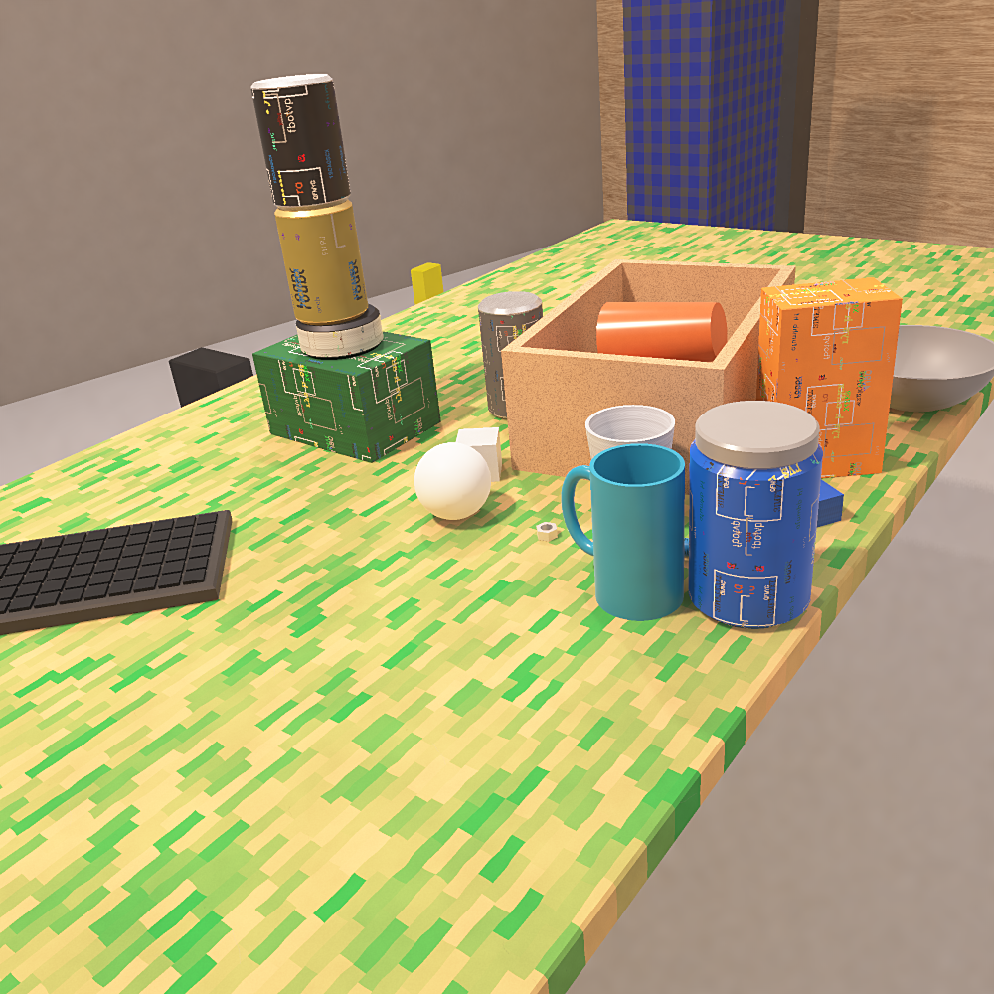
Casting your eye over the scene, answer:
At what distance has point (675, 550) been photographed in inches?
25.96

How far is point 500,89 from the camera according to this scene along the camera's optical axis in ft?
14.483

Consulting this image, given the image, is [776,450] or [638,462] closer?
[776,450]

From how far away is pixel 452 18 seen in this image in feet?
13.597

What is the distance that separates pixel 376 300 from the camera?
4.314 metres

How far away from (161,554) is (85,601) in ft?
0.239

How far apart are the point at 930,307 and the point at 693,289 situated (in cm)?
36.6

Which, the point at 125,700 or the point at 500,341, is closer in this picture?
the point at 125,700

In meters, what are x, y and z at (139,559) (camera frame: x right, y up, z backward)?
(-0.296, -0.051, -0.783)

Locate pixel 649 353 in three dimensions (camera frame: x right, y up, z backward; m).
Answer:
(0.144, 0.135, -0.890)

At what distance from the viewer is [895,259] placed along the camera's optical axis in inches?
54.53

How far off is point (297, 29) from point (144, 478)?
132.63 inches

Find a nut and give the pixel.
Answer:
[547, 531]

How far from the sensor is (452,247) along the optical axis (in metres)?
4.543

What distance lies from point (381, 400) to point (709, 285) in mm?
383

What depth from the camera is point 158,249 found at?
370.4cm

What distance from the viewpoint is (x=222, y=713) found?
0.629m

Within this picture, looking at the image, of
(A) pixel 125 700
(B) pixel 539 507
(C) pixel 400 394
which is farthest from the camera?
(C) pixel 400 394

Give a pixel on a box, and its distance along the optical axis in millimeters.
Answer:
(350, 396), 916 millimeters
